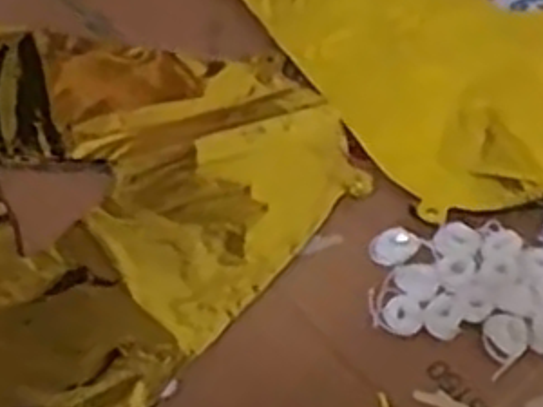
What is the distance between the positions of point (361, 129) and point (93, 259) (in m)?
0.173

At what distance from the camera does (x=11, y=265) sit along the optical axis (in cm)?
57.6

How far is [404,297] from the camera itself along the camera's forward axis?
0.587 m

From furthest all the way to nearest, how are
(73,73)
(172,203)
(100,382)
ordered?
(73,73)
(172,203)
(100,382)

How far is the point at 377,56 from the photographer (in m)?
0.698

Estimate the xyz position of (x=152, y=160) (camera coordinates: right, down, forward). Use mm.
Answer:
(-65, -24, 621)

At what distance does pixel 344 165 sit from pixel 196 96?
3.93 inches

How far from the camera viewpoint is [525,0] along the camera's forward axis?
2.441 ft

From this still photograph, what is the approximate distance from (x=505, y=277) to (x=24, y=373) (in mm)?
251

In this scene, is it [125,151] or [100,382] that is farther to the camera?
[125,151]

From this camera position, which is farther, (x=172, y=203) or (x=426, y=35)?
(x=426, y=35)

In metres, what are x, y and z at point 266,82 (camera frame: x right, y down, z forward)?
(-0.003, -0.071, 0.671)

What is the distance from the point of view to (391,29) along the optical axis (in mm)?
719

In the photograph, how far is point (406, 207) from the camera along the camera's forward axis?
0.621m

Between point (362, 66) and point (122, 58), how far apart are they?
14.5 centimetres

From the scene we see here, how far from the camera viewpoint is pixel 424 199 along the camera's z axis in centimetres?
62.1

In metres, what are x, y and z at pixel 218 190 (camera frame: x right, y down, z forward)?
(-0.029, -0.007, 0.614)

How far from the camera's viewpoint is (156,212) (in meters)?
0.601

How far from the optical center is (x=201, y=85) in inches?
26.47

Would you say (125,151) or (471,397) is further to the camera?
(125,151)

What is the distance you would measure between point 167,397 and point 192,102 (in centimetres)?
18.8

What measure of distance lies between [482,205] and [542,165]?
0.048 m

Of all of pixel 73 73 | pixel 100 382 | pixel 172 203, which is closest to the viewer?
pixel 100 382
